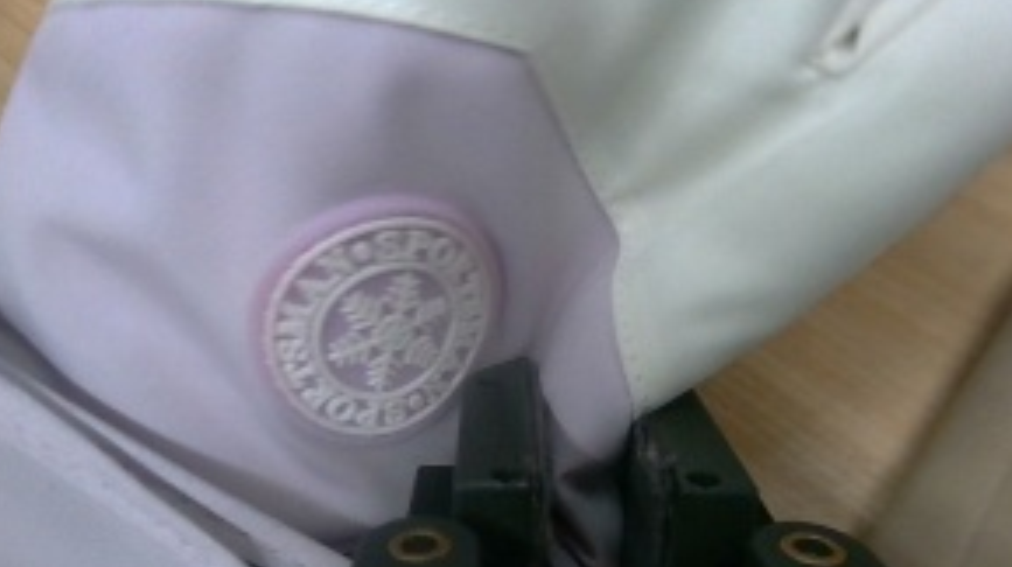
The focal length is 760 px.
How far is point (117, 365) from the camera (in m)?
0.086
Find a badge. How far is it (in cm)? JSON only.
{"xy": [379, 327], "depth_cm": 8.7}
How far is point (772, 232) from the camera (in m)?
0.087
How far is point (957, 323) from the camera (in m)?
0.127
